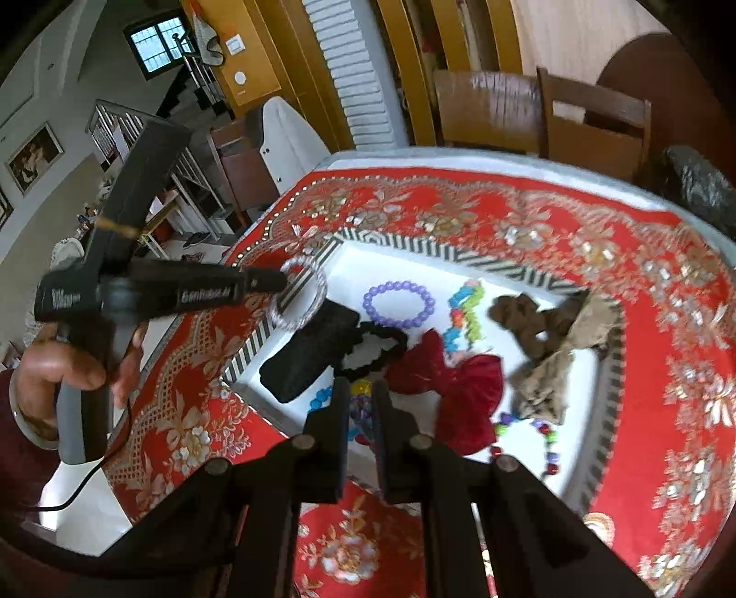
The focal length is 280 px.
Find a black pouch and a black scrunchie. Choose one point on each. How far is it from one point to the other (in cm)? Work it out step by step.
Black pouch: pixel (315, 347), depth ~ 25.3 cm
Black scrunchie: pixel (353, 337), depth ~ 26.8 cm
Offset in the image plane ~ 3.6 cm
Depth offset = 26.8 - 25.3 = 1.5 cm
Total distance = sqrt(offset in the image plane**2 + depth offset**2) = sqrt(3.6**2 + 1.5**2) = 3.9 cm
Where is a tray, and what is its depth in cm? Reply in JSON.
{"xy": [359, 260], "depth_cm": 34.0}
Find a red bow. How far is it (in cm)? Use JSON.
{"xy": [471, 389], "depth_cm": 19.3}
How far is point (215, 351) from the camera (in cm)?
32.4
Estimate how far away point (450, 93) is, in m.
0.661
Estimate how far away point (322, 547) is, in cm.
16.9
